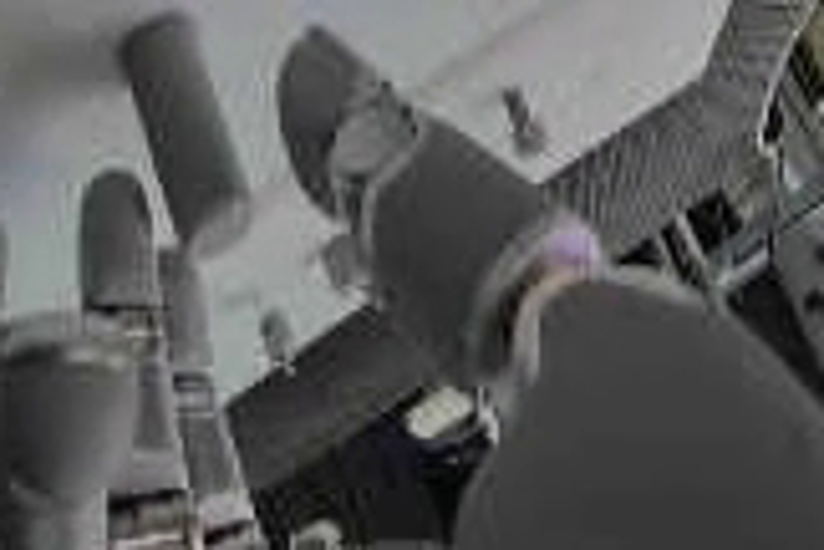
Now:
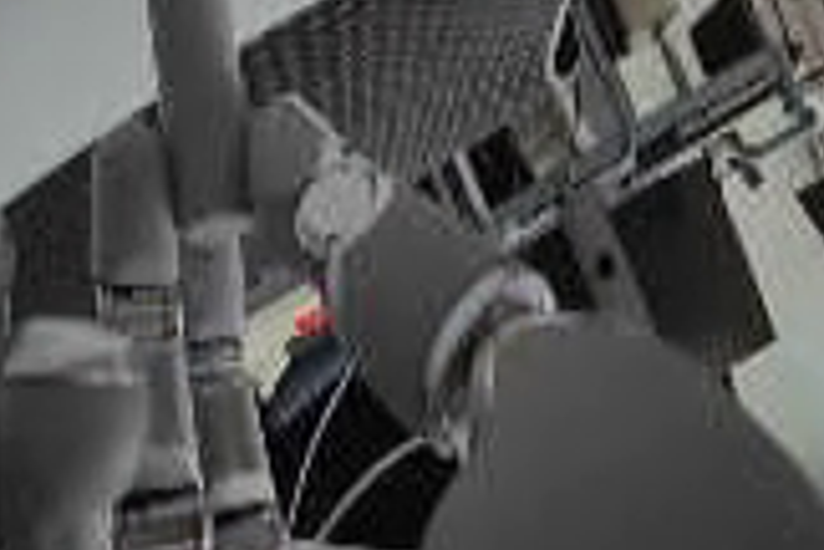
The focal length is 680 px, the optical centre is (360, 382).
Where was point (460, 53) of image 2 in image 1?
[684, 134]
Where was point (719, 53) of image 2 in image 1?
out of view
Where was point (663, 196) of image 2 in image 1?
out of view
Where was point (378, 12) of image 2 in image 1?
[653, 122]
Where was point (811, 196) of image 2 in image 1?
out of view
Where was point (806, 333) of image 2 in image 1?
out of view
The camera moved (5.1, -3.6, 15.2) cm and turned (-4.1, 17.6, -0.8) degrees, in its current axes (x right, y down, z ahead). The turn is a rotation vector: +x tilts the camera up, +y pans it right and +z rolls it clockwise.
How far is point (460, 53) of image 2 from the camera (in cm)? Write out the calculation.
Same point in image 1: (684, 134)
Lens distortion: too large to triangulate
Depth by eye ≈ 34.3 cm
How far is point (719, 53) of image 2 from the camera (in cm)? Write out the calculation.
Same point in image 1: out of view, so can't triangulate
Depth by eye ≈ 121.1 cm
